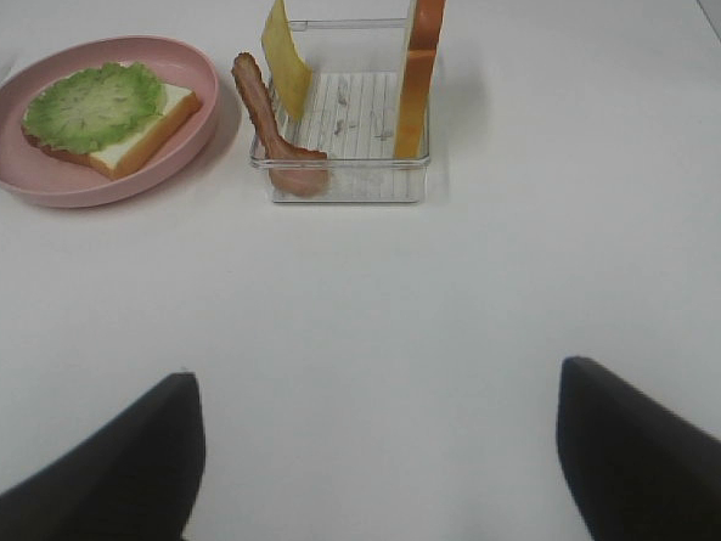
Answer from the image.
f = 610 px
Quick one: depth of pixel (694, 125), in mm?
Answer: about 496 millimeters
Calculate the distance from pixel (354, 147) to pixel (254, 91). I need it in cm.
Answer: about 10.2 centimeters
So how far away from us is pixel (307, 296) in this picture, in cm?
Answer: about 42.0 centimeters
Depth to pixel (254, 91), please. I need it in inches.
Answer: about 17.4 inches
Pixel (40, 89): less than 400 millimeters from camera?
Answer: no
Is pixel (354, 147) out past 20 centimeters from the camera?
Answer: yes
